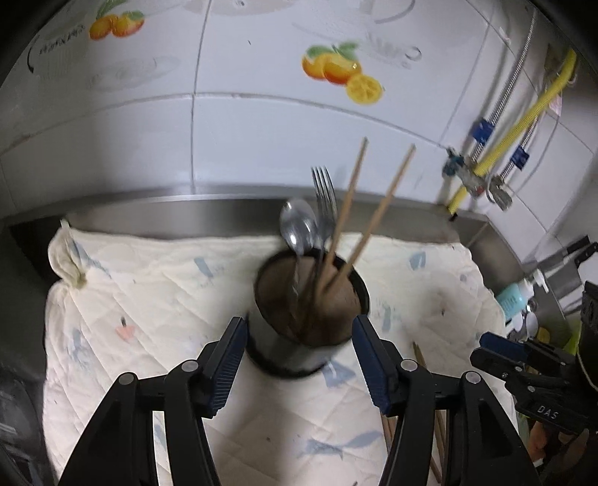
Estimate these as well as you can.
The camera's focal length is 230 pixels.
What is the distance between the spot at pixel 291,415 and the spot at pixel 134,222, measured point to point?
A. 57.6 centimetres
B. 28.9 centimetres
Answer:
B
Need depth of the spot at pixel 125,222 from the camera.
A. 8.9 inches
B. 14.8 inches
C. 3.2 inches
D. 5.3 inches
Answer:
A
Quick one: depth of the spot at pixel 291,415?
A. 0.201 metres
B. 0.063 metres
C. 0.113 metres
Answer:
A
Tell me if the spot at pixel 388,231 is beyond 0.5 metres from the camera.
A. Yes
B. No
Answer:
B
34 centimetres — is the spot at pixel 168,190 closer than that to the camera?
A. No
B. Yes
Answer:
B
